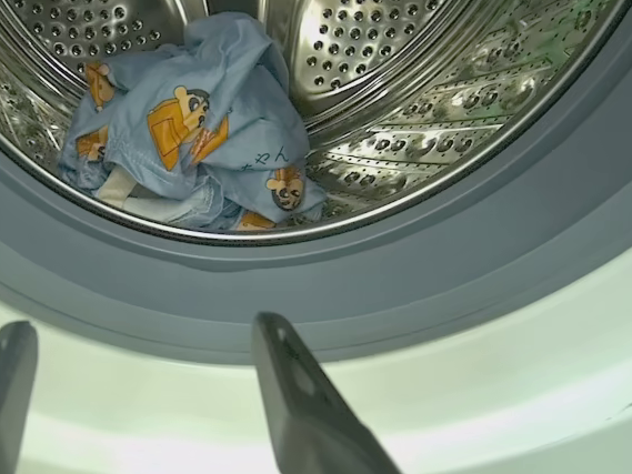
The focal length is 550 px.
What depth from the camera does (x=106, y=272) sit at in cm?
21.4

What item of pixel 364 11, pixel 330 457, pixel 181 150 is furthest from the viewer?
pixel 364 11

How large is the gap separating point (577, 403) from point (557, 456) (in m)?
0.03

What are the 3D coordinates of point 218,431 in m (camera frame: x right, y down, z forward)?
(-0.048, 0.098, 0.268)

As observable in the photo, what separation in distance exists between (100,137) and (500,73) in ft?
0.97

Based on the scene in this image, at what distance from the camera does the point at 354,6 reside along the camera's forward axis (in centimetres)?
47.4

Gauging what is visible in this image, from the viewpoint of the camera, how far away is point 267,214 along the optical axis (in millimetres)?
368

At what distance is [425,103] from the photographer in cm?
48.5

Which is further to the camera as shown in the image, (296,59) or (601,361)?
(296,59)

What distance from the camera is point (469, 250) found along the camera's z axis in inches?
9.47

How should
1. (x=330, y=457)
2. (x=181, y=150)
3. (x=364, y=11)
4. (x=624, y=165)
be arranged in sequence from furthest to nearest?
1. (x=364, y=11)
2. (x=181, y=150)
3. (x=624, y=165)
4. (x=330, y=457)

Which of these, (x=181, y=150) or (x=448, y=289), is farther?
(x=181, y=150)

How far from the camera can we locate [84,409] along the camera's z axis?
9.49 inches

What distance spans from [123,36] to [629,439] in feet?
1.38

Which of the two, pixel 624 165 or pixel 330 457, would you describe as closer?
pixel 330 457

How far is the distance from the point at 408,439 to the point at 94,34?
1.234ft

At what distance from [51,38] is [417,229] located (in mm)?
341

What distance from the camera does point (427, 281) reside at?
0.24 metres

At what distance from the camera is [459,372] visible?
10.50 inches

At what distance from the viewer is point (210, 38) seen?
0.33 meters

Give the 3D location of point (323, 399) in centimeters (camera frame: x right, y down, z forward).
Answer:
(0.1, 2.3, 8.0)

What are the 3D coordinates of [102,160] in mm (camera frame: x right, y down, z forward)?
(-136, -50, 330)

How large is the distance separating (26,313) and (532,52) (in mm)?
378
